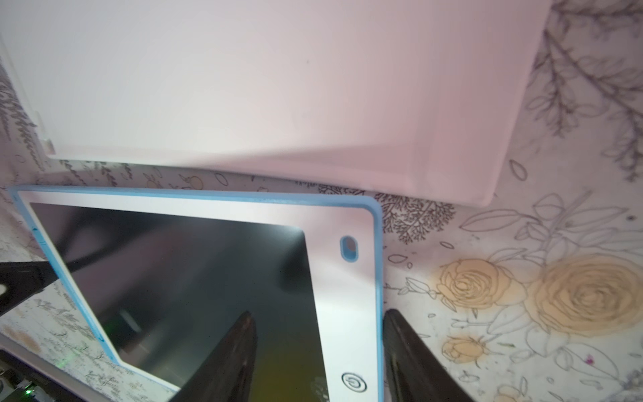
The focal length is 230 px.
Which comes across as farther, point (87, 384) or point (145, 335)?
point (87, 384)

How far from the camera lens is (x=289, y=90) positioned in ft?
0.275

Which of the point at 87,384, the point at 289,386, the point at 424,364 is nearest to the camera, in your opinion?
the point at 424,364

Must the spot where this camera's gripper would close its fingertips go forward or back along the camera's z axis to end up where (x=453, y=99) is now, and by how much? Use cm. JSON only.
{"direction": "back", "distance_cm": 2.0}

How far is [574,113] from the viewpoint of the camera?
0.233 feet

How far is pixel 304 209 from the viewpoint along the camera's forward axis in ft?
0.268

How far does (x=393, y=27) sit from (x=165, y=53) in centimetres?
8.4

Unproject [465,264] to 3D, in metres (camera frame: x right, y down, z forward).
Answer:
(0.067, 0.028, 0.103)

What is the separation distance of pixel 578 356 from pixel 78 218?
275mm

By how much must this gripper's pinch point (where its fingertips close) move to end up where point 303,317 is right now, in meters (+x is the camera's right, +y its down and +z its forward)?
(-0.007, 0.004, 0.016)

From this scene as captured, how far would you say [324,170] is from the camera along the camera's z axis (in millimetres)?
95

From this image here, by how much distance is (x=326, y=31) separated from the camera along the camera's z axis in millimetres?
74

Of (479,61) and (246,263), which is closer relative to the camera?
(479,61)

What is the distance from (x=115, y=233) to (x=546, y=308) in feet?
0.736

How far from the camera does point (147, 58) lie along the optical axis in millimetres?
90

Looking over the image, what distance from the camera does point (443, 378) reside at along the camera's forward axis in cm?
6.1

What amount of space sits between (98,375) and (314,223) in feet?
1.142

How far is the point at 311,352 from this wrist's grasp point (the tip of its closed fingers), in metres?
0.040

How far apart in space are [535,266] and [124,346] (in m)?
0.295

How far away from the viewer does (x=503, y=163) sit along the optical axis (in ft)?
0.265

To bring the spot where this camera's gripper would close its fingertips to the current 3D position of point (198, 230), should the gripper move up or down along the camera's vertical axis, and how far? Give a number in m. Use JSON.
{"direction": "up", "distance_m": 0.036}

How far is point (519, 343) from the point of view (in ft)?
0.369

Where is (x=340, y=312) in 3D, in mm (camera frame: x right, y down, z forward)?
(10, 47, 100)

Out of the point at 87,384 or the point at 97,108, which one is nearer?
the point at 97,108

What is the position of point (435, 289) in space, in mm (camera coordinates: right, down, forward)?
(59, 42, 113)

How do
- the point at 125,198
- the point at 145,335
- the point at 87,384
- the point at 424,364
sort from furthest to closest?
the point at 87,384 > the point at 145,335 > the point at 125,198 > the point at 424,364

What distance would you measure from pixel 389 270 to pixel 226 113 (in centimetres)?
10.2
